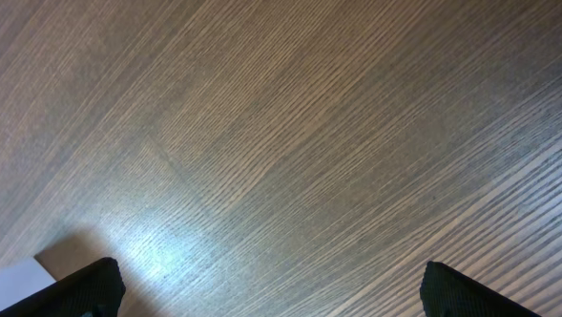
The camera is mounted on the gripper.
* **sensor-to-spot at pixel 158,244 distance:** 28.4 cm
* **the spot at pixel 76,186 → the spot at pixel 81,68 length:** 11.5 cm
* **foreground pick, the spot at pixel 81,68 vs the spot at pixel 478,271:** The spot at pixel 478,271
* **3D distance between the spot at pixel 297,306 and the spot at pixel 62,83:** 30.3 cm
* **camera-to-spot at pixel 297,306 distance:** 26.1 cm
